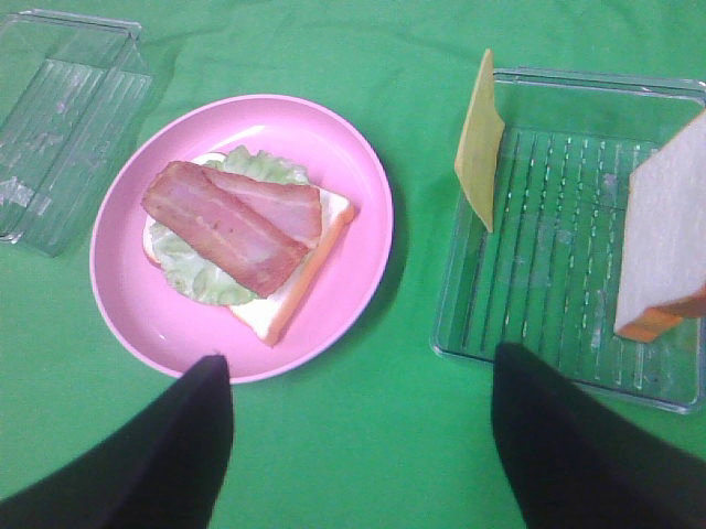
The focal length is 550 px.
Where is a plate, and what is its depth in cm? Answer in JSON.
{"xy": [168, 330], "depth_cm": 37.0}
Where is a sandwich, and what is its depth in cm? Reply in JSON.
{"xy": [241, 231], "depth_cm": 36.6}
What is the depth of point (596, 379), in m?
0.323
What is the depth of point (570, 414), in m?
0.087
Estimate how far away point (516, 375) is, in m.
0.103
